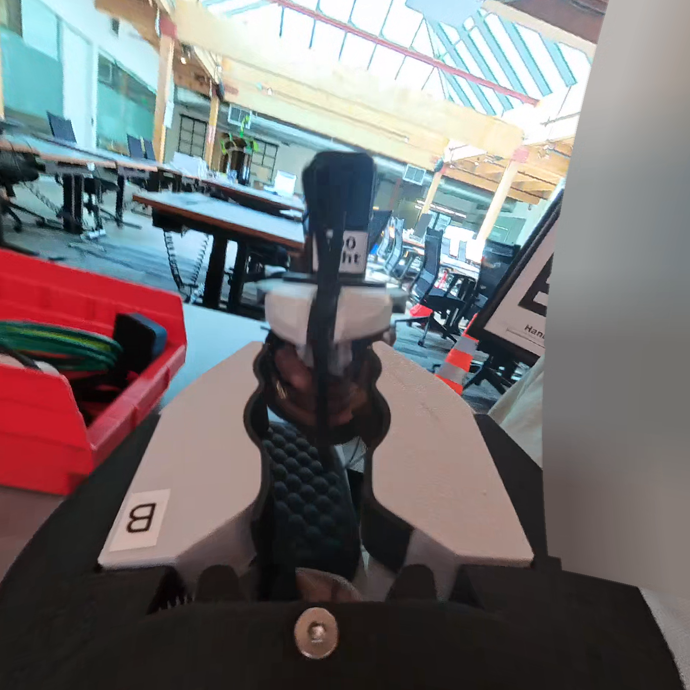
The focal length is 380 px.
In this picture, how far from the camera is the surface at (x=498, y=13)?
Roughly 3697 mm from the viewpoint.

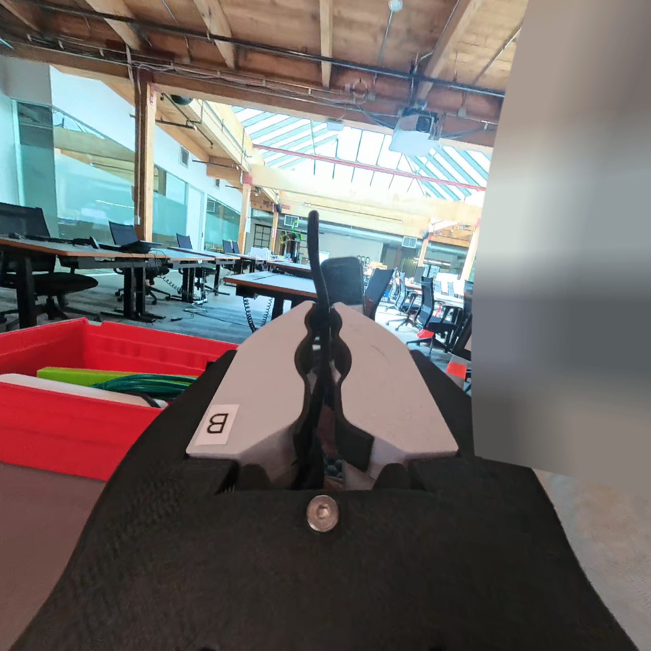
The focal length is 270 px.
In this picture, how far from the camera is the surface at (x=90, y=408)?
Roughly 252 mm from the viewpoint.

